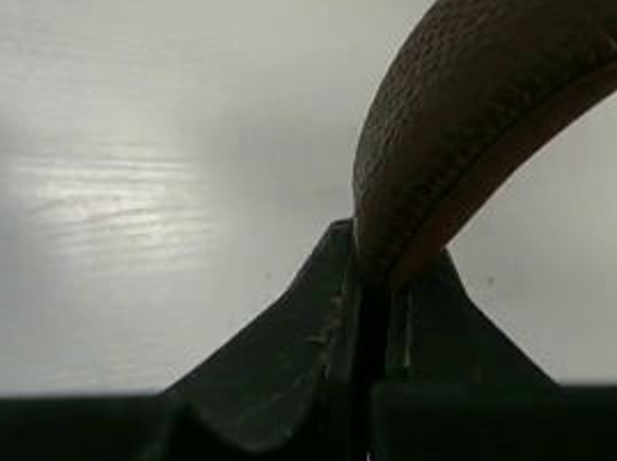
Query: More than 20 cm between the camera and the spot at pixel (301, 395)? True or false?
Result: False
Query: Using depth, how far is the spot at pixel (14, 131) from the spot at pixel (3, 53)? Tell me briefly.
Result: Approximately 3.1 cm.
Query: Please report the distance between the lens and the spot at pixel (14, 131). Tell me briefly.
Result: Around 36.9 cm.
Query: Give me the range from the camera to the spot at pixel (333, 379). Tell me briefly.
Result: I'd estimate 8.4 cm.
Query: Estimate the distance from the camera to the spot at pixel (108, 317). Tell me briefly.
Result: Somewhere near 39.1 cm.
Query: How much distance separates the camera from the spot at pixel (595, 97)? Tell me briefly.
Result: Its depth is about 9.3 cm.
